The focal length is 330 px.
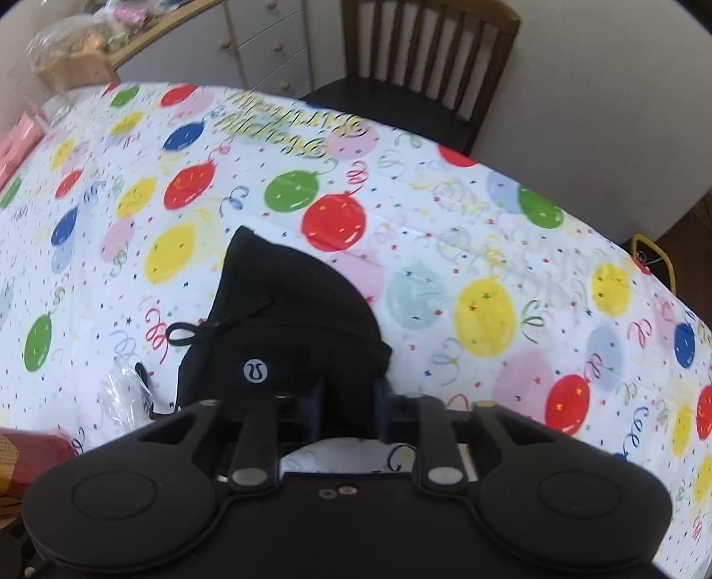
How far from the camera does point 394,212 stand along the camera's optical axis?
0.714 ft

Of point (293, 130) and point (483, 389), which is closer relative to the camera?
point (483, 389)

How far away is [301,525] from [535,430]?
0.062 m

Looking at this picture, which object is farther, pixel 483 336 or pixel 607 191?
pixel 607 191

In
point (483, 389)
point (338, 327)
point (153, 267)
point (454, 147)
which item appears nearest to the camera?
point (338, 327)

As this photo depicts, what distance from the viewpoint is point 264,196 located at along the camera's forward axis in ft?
0.734

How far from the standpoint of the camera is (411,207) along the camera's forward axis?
21.9cm

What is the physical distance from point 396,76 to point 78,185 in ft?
2.725

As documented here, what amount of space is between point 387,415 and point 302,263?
0.101 m

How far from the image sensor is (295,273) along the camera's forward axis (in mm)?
169

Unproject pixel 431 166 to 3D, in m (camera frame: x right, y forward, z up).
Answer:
(0.063, 0.233, 0.104)

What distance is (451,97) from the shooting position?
0.716m

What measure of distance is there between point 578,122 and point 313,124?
2.661 feet

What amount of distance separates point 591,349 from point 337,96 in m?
0.824

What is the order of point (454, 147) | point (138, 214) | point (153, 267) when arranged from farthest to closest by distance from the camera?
point (454, 147), point (138, 214), point (153, 267)

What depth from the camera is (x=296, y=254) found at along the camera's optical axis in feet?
0.578

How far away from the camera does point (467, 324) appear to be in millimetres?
189

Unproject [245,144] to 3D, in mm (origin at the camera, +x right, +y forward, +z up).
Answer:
(-86, 244, 132)

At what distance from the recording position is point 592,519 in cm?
3.6

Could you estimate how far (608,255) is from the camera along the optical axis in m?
0.203

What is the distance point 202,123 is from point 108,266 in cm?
16.2

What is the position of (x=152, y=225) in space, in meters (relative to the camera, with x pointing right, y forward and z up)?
(-0.153, 0.221, 0.061)
